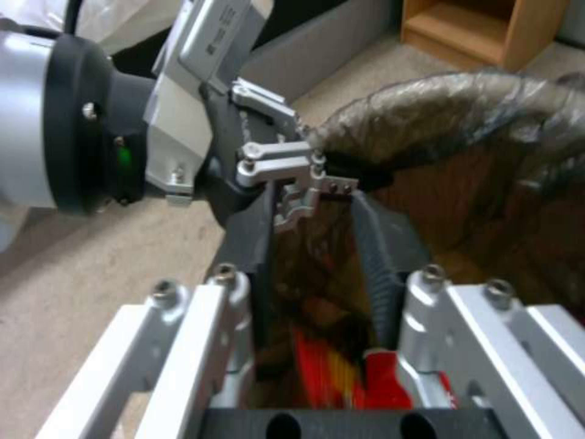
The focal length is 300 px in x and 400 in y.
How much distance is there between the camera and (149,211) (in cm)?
88.2

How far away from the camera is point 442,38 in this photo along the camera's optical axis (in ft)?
3.348

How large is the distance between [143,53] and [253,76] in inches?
12.16

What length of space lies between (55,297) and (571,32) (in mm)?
1660

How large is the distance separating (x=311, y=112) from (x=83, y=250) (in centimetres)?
77.7

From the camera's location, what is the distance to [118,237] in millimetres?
852

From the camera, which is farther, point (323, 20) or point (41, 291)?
point (323, 20)

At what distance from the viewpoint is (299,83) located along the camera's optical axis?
1039 millimetres

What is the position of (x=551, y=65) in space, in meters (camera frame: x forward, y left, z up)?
(0.932, -0.812, 0.372)

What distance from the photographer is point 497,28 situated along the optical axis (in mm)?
977

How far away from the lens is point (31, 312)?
0.770 metres

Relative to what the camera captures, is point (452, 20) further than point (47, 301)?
Yes

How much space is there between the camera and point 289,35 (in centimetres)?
93.8

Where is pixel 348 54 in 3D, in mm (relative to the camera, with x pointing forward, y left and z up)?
(1130, -210, 478)

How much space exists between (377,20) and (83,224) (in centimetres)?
115.5

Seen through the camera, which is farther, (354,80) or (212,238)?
(354,80)

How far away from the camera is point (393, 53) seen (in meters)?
1.148

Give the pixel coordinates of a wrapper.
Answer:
(341, 377)
